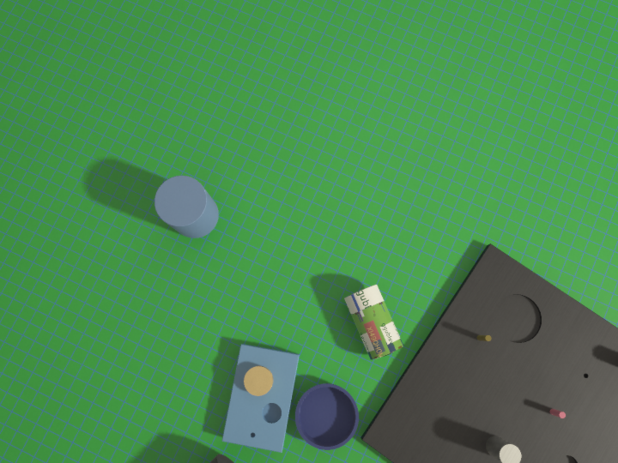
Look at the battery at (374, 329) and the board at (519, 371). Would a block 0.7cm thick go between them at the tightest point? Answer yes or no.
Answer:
Yes.
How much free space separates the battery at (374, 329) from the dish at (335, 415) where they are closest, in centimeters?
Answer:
Approx. 3.5cm.
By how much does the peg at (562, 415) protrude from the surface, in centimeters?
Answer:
Approx. 2.0cm.
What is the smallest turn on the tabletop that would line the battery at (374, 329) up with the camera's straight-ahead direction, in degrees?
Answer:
Approx. 19 deg.
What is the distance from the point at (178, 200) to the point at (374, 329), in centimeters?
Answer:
Approx. 20.8cm.
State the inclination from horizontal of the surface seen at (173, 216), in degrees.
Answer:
Approx. 0 deg.
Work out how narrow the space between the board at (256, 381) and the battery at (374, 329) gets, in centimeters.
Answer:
Approx. 5.8cm.
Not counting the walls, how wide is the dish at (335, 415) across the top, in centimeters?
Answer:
Approx. 5.2cm.
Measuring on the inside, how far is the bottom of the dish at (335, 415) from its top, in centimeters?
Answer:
Approx. 1.3cm.
